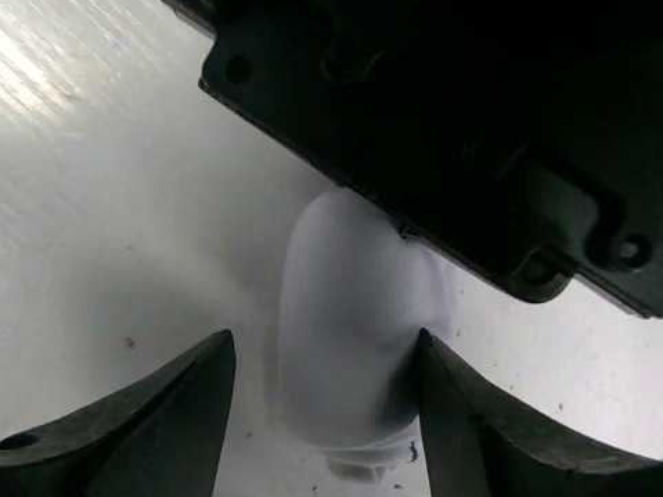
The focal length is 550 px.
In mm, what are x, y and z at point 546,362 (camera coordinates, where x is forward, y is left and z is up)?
(210, -85, -45)

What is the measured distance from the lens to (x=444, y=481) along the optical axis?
10.5cm

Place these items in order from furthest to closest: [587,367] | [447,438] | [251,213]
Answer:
[587,367]
[251,213]
[447,438]

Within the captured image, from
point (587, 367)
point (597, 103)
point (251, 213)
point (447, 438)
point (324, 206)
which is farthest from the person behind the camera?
point (587, 367)

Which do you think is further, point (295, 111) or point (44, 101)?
point (44, 101)

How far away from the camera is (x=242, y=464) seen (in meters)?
0.162

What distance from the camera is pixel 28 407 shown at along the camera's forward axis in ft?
0.457

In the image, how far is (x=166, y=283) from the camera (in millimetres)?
154

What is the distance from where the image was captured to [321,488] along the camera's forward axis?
172mm

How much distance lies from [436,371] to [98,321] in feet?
0.299

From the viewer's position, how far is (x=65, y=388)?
0.470ft

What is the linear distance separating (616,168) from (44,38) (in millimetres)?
141

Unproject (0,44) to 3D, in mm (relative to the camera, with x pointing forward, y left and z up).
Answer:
(139, 83, 51)

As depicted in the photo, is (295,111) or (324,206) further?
(324,206)

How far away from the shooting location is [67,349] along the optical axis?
0.144 m

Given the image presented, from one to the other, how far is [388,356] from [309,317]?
0.023 meters

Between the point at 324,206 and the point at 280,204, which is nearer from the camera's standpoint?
the point at 324,206

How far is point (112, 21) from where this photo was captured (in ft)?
0.491

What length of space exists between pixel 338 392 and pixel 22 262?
8.8 cm

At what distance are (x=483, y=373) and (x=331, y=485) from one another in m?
0.069

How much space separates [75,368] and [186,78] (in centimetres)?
8.6

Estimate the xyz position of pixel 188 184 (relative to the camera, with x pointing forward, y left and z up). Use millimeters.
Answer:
(157, 41, 18)

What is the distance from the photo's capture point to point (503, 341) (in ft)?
0.661
